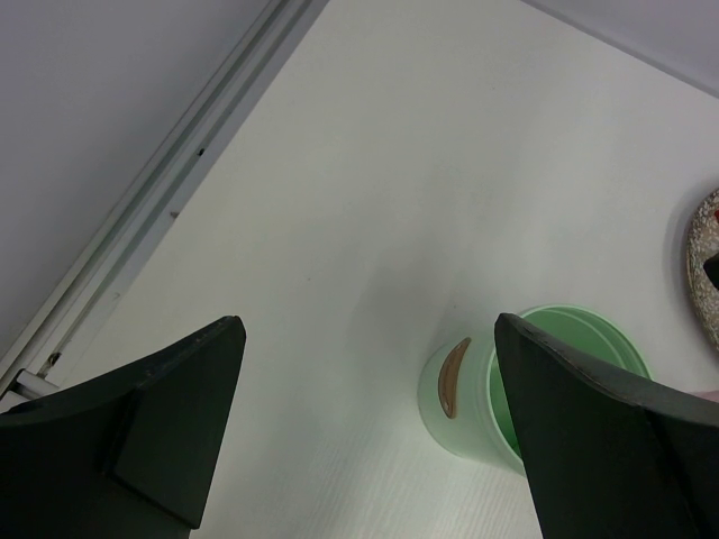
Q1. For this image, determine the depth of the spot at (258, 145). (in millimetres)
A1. 437mm

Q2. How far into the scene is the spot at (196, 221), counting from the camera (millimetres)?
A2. 406mm

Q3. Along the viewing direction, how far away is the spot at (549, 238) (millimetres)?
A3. 447mm

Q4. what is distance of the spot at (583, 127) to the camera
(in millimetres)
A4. 493mm

